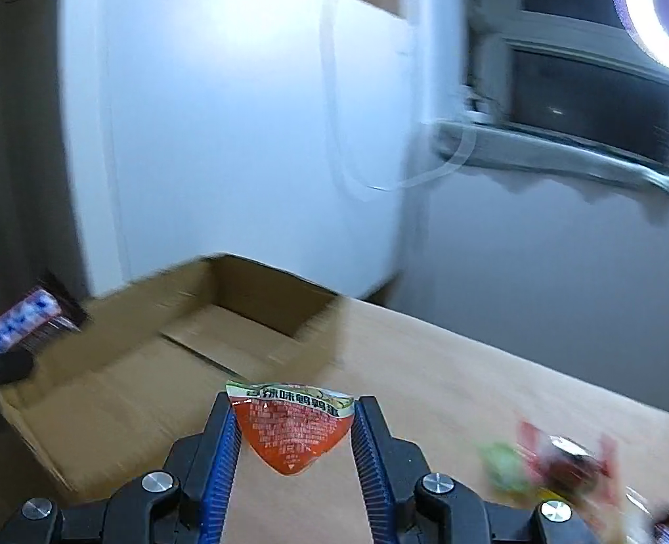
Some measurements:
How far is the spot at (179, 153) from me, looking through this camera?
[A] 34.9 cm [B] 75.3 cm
A
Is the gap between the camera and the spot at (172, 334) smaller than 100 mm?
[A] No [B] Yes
A
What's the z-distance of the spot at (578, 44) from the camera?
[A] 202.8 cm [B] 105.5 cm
B
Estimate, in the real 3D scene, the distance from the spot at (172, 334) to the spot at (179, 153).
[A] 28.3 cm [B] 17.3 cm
B
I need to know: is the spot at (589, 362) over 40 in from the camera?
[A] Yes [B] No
B
